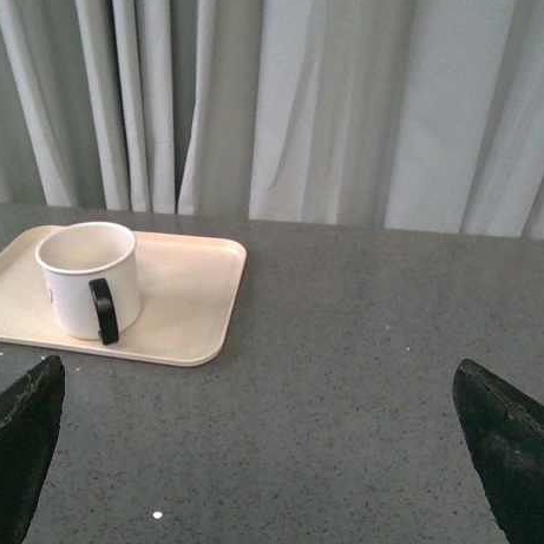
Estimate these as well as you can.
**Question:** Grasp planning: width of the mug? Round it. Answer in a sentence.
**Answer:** I'd say 8 cm.

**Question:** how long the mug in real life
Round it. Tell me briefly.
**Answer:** 12 cm.

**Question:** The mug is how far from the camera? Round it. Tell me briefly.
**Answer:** Roughly 41 cm.

